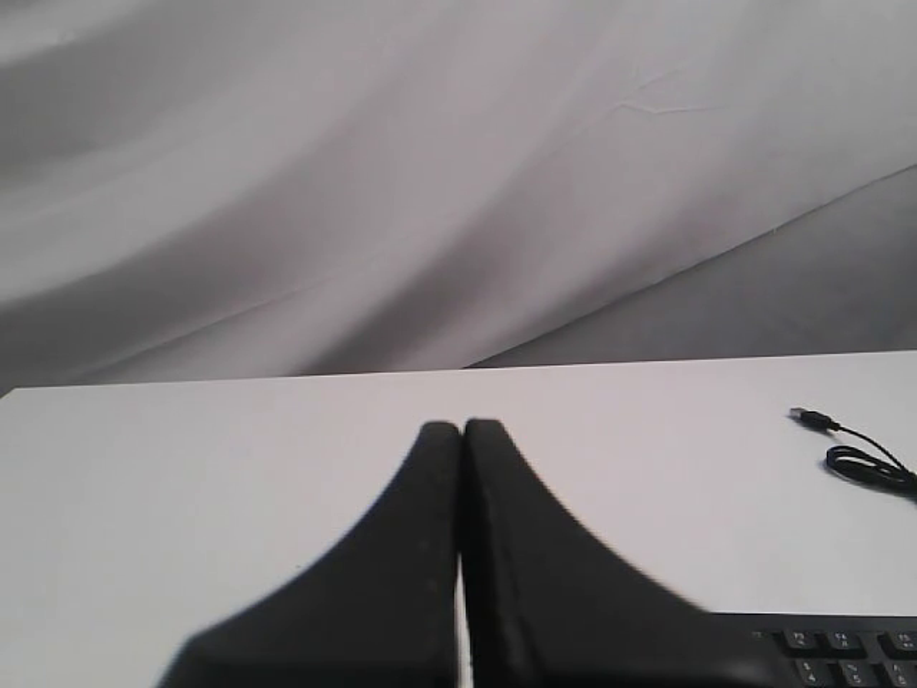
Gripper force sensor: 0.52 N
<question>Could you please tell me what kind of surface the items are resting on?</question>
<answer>A plain white tabletop</answer>
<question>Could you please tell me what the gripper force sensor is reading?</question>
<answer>0.52 N</answer>
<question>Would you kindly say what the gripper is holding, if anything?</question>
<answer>Nothing that can be seen</answer>
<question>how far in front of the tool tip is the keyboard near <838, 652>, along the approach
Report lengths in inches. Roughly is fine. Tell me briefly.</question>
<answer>That'd be 4 inches.</answer>
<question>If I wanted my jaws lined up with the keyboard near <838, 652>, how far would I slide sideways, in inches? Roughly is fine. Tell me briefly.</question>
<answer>About 5 inches right, I think.</answer>
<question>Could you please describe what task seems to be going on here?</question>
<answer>No clear task can be made out, though the gripper is near a black keyboard with a coiled USB cable lying beyond it.</answer>
